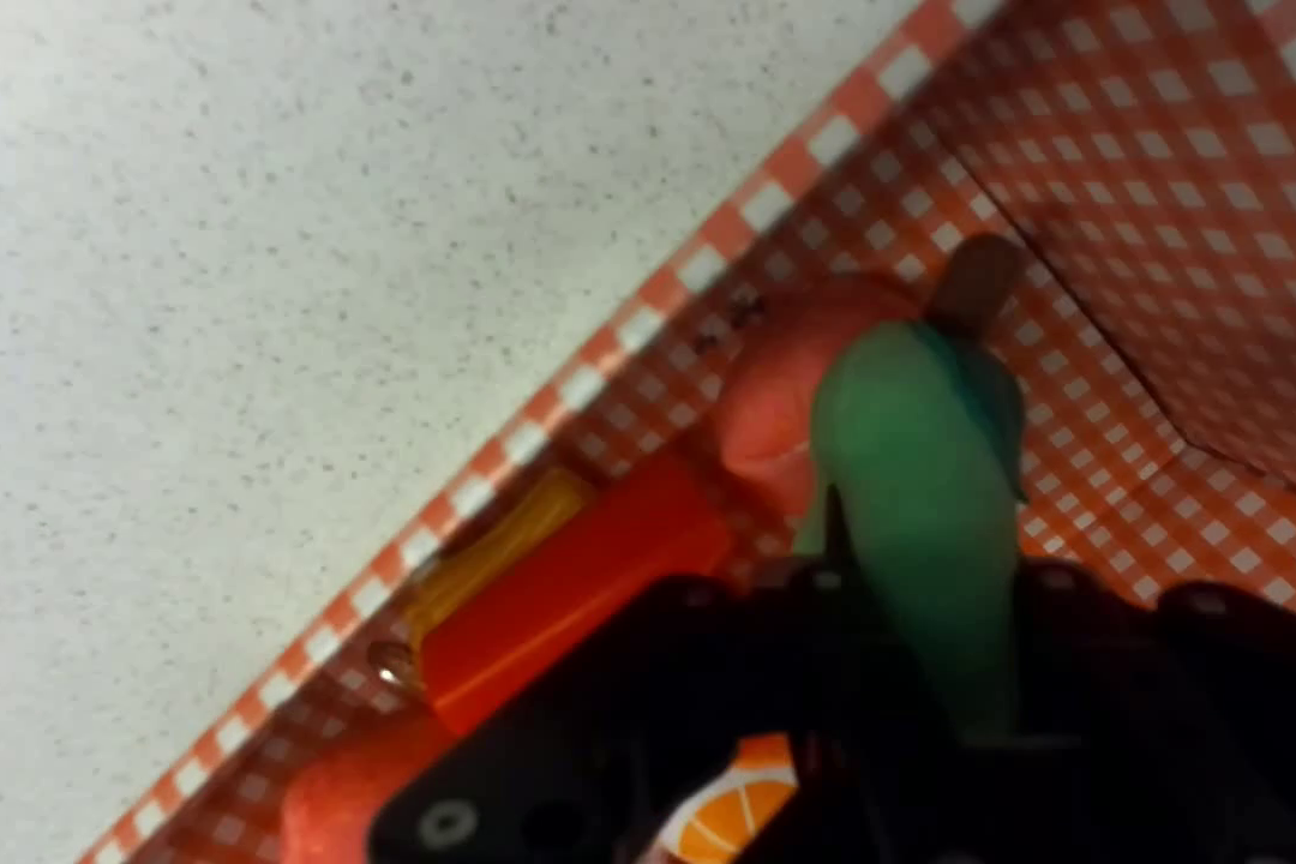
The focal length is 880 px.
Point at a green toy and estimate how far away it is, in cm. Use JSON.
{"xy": [905, 432], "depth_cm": 14.2}
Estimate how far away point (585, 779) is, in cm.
9.2
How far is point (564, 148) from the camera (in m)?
0.192
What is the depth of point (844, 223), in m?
0.202
